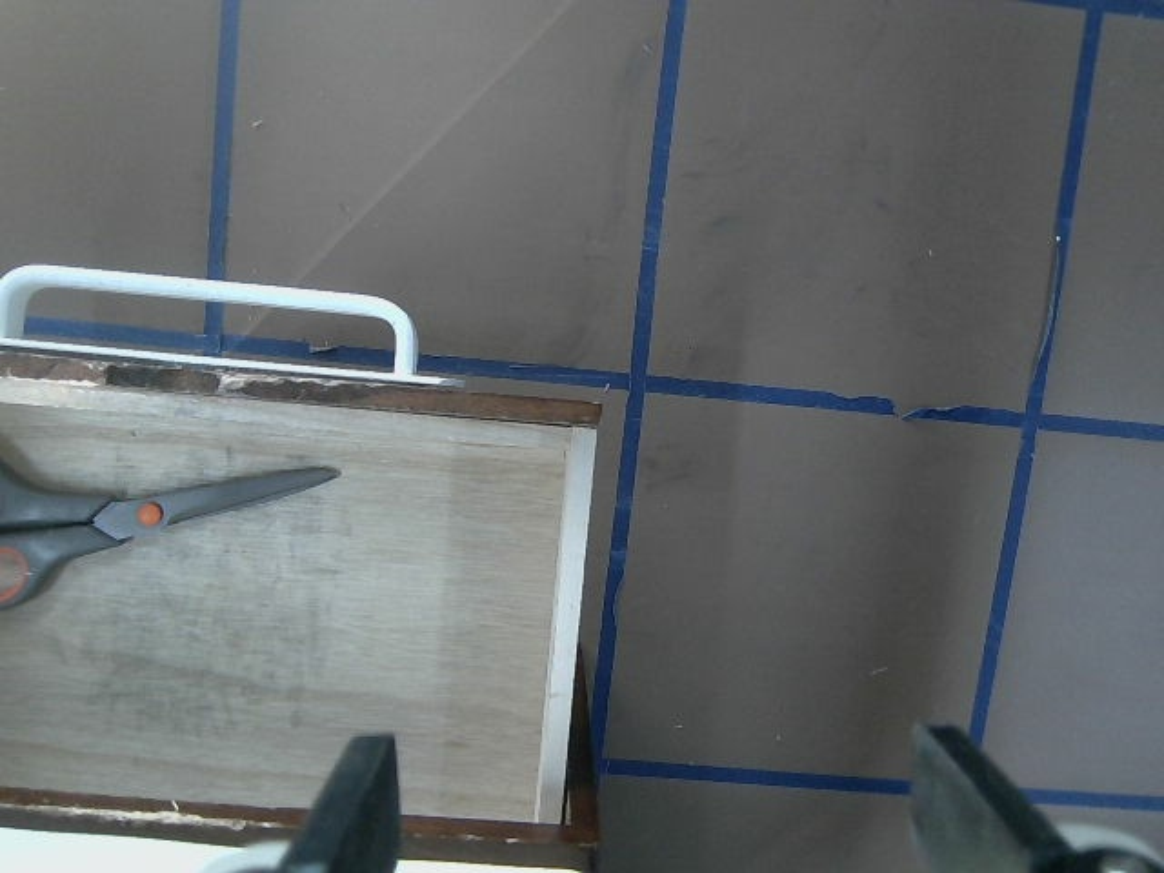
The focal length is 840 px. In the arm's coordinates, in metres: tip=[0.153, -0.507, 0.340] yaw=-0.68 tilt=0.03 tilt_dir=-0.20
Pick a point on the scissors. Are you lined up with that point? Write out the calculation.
Scissors: at (50, 528)
Going straight down, the gripper lands at: (592, 491)
Gap right in the picture ≈ -0.233 m
Gap up in the picture ≈ 0.008 m, ignoring height (the point only appears below the landing spot because of the viewpoint)
Picture right, in the arm's axes = (cos(yaw), sin(yaw)) = (cos(-0.68), sin(-0.68)) = (0.778, -0.629)
Picture up, in the arm's axes = (-sin(yaw), cos(yaw)) = (0.629, 0.778)
Move = gap right × picture right + gap up × picture up = -0.233 × (0.778, -0.629) + 0.008 × (0.629, 0.778) = (-0.176, 0.153) m
Target = tip + move = (0.153, -0.507) + (-0.176, 0.153) = (-0.023, -0.354) m
Distance to move = √((-0.176)² + 0.153²) = 0.233 m
Lined up (within 0.02 m)? 0.233 ≥ 0.02, so no
